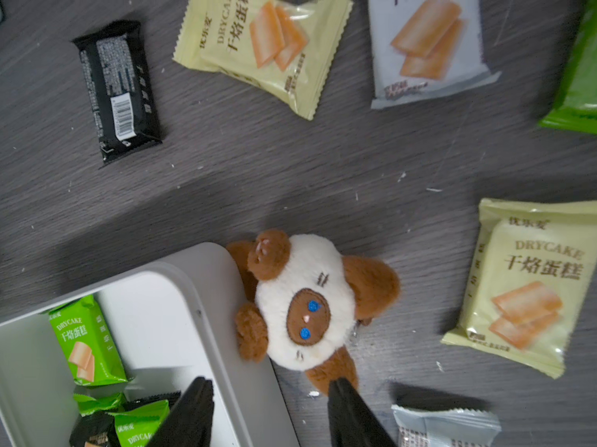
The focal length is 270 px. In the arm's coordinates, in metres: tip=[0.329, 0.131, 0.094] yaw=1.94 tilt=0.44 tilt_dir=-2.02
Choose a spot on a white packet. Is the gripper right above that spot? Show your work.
White packet: at (424, 33)
Where the gripper would land: (307, 327)
Error right in the image ≈ 0.048 m
Error up in the image ≈ 0.134 m
Image right, in the arm's axes = (cos(yaw), sin(yaw)) = (cos(1.94), sin(1.94)) = (-0.361, 0.933)
Image up, in the arm's axes = (-sin(yaw), cos(yaw)) = (-0.933, -0.361)
Move = error right × image right + error up × image up = 0.048 × (-0.361, 0.933) + 0.134 × (-0.933, -0.361) = (-0.142, -0.004) m
New position = tip + move = (0.329, 0.131) + (-0.142, -0.004) = (0.187, 0.127) m
Length of the move = √((-0.142)² + (-0.004)²) = 0.142 m
Lined up (within 0.02 m)? 0.142 ≥ 0.02, so no
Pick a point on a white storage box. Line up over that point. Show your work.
White storage box: at (172, 304)
Where the gripper would land: (307, 327)
Error right in the image ≈ -0.110 m
Error up in the image ≈ -0.013 m (measured parallel to the ground, though from here the point appears above the landing spot)
Image right, in the arm's axes = (cos(yaw), sin(yaw)) = (cos(1.94), sin(1.94)) = (-0.361, 0.933)
Image up, in the arm's axes = (-sin(yaw), cos(yaw)) = (-0.933, -0.361)
Move = error right × image right + error up × image up = -0.110 × (-0.361, 0.933) + (-0.013) × (-0.933, -0.361) = (0.052, -0.098) m
New position = tip + move = (0.329, 0.131) + (0.052, -0.098) = (0.381, 0.033) m
Length of the move = √(0.052² + (-0.098)²) = 0.111 m
Lined up already (within 0.02 m)? 0.111 ≥ 0.02, so no
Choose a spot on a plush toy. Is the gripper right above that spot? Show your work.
Plush toy: at (316, 291)
Where the gripper would land: (307, 327)
Error right in the image ≈ 0.005 m
Error up in the image ≈ 0.018 m
Image right, in the arm's axes = (cos(yaw), sin(yaw)) = (cos(1.94), sin(1.94)) = (-0.361, 0.933)
Image up, in the arm's axes = (-sin(yaw), cos(yaw)) = (-0.933, -0.361)
Move = error right × image right + error up × image up = 0.005 × (-0.361, 0.933) + 0.018 × (-0.933, -0.361) = (-0.019, -0.002) m
New position = tip + move = (0.329, 0.131) + (-0.019, -0.002) = (0.310, 0.129) m
Length of the move = √((-0.019)² + (-0.002)²) = 0.019 m
Lined up (within 0.02 m)? 0.019 < 0.02, so yes
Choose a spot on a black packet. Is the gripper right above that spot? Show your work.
Black packet: at (111, 50)
Where the gripper would land: (307, 327)
Error right in the image ≈ -0.134 m
Error up in the image ≈ 0.149 m
Image right, in the arm's axes = (cos(yaw), sin(yaw)) = (cos(1.94), sin(1.94)) = (-0.361, 0.933)
Image up, in the arm's axes = (-sin(yaw), cos(yaw)) = (-0.933, -0.361)
Move = error right × image right + error up × image up = -0.134 × (-0.361, 0.933) + 0.149 × (-0.933, -0.361) = (-0.091, -0.179) m
New position = tip + move = (0.329, 0.131) + (-0.091, -0.179) = (0.238, -0.048) m
Length of the move = √((-0.091)² + (-0.179)²) = 0.201 m
Lined up (within 0.02 m)? 0.201 ≥ 0.02, so no
